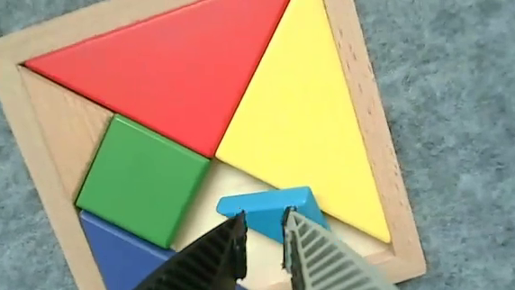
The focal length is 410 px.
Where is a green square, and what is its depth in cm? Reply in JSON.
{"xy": [144, 178], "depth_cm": 13.9}
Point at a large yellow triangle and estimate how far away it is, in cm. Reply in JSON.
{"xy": [292, 136], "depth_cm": 13.6}
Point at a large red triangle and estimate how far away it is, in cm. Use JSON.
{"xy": [176, 70], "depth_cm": 13.3}
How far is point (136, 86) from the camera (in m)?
0.134
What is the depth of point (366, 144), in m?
0.136
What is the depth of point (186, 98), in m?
0.135
